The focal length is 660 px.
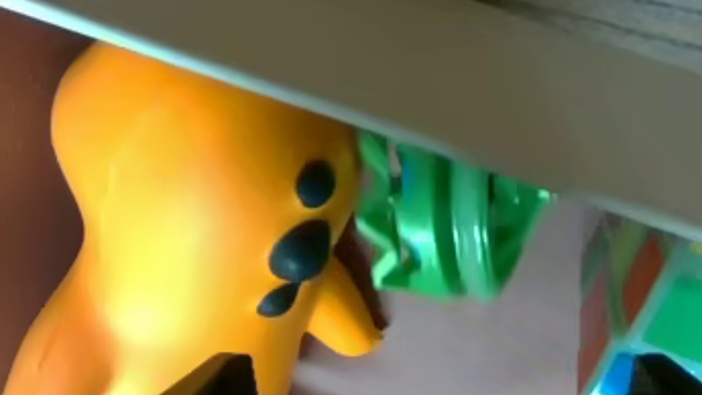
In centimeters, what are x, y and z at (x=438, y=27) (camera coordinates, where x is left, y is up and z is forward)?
(-1.7, 3.2, 12.1)

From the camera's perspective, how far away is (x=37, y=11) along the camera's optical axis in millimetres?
83

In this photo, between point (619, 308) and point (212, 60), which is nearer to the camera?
point (212, 60)

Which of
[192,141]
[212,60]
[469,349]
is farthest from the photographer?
[469,349]

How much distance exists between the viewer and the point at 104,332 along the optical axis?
13.8 cm

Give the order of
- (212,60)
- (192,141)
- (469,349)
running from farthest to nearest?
(469,349) → (192,141) → (212,60)

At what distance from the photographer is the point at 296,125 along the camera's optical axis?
0.122 metres

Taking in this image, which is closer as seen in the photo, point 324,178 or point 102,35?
point 102,35

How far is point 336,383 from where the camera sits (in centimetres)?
21.4

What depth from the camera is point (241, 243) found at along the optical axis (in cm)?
12.7

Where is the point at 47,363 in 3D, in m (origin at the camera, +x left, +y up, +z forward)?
(0.058, -0.032, 0.137)

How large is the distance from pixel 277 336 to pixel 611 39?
102mm

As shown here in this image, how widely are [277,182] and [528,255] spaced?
0.278 feet

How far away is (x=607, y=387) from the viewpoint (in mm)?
122

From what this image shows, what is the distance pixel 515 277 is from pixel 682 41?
0.251 ft

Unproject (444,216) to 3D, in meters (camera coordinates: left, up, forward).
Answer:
(-0.019, -0.004, 0.130)

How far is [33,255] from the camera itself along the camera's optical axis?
0.166 m

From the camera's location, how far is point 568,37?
0.479 feet

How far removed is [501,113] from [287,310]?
71 mm

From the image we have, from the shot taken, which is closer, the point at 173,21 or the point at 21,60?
the point at 173,21

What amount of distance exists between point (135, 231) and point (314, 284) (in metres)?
0.041

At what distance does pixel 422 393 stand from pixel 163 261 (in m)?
0.107

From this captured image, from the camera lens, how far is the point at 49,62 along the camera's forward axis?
0.481ft
